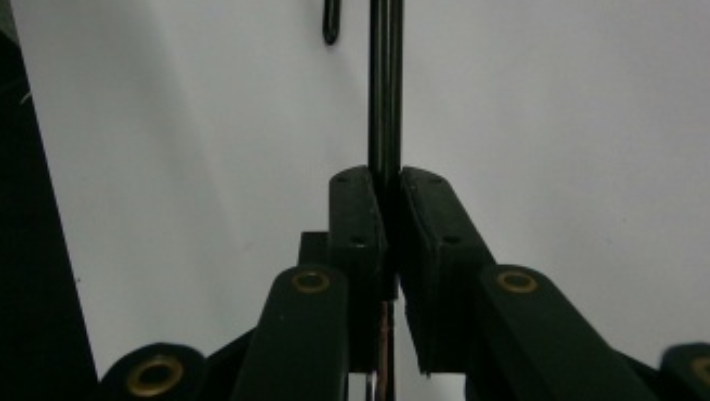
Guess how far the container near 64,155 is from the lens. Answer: I can't tell, because I don't see any container.
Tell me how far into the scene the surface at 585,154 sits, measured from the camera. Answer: Approx. 17.7 centimeters
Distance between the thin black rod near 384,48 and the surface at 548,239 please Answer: Approx. 11.9 centimeters
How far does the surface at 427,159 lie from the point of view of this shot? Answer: Approx. 18.4 centimeters
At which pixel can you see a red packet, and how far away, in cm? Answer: I can't spot any red packet.
